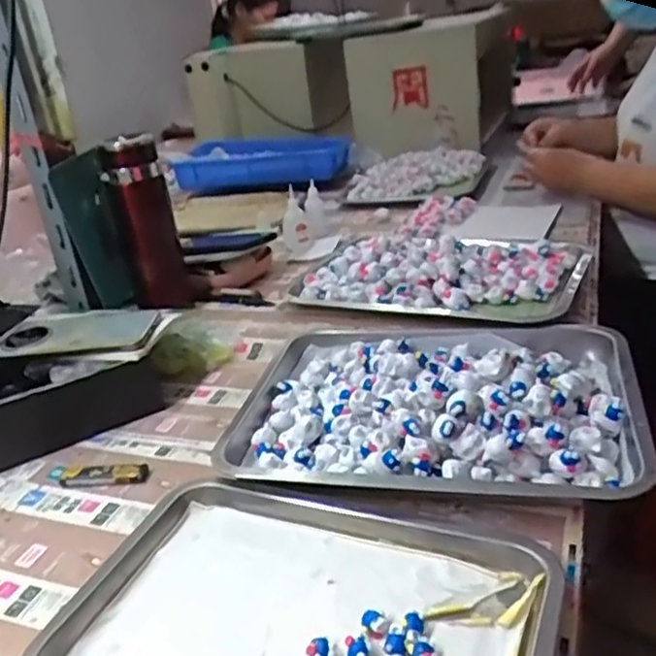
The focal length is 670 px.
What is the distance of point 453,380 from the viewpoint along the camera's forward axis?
1.830 feet

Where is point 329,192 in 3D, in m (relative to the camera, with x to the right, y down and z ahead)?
(0.003, -0.251, 1.242)

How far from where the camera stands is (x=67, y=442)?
0.668 m

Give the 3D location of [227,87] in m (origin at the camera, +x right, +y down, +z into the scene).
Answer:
(-0.218, -0.520, 1.451)

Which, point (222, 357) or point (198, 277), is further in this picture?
point (198, 277)

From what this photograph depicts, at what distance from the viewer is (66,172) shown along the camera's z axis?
82.4cm

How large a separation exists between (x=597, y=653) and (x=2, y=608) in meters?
0.989

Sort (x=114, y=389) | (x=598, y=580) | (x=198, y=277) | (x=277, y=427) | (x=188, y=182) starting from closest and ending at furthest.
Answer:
(x=277, y=427)
(x=114, y=389)
(x=198, y=277)
(x=598, y=580)
(x=188, y=182)

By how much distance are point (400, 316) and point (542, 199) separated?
40.0cm

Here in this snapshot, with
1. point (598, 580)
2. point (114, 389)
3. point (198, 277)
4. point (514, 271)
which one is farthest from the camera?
point (598, 580)

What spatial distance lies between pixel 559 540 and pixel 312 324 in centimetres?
37.6

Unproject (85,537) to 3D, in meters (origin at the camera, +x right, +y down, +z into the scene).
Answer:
(-0.199, 0.172, 0.551)

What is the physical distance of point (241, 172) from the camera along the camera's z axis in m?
1.326

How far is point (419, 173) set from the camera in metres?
1.147

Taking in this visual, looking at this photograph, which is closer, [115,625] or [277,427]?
[115,625]

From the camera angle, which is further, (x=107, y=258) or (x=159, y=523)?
(x=107, y=258)

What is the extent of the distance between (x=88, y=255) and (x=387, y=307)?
36.0 cm

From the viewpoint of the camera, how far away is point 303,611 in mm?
456

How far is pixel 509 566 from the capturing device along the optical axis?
1.522 feet

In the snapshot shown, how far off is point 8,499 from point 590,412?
0.515 m

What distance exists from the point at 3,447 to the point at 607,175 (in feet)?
2.580

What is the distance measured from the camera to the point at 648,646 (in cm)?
110.6

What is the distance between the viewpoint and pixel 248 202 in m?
1.225
